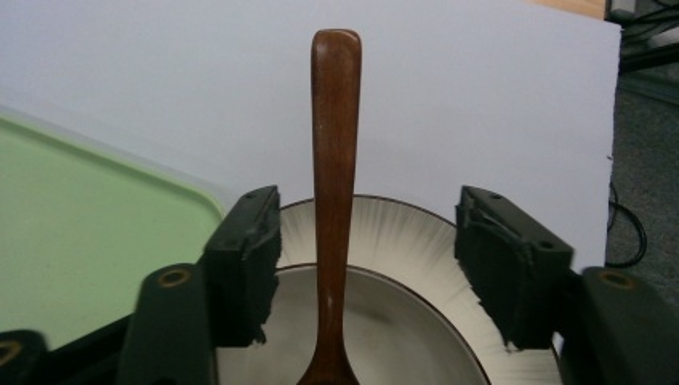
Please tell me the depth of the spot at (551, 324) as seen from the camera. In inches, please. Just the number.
2.8
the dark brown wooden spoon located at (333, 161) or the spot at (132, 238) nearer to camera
dark brown wooden spoon located at (333, 161)
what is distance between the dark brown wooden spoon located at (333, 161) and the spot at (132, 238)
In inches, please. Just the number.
6.3
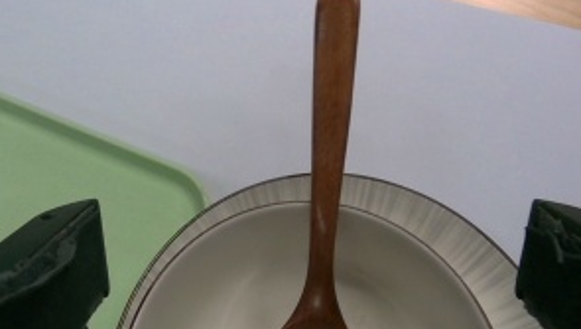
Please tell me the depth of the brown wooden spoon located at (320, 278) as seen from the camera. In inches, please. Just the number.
5.7
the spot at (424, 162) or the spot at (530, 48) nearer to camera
spot at (424, 162)
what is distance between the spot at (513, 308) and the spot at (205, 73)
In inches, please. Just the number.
9.1
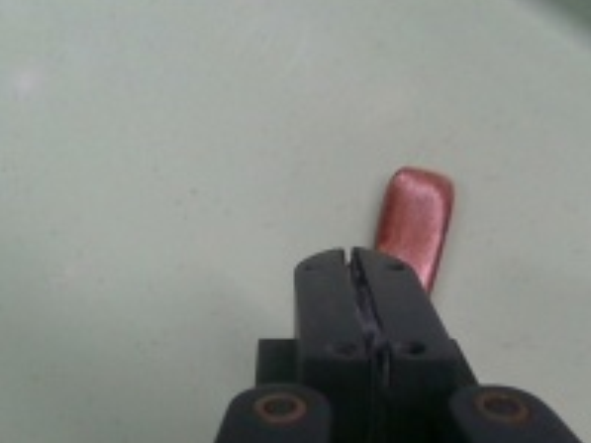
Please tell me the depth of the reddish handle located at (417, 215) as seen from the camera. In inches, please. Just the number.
6.2
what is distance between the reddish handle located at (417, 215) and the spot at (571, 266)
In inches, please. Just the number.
1.5
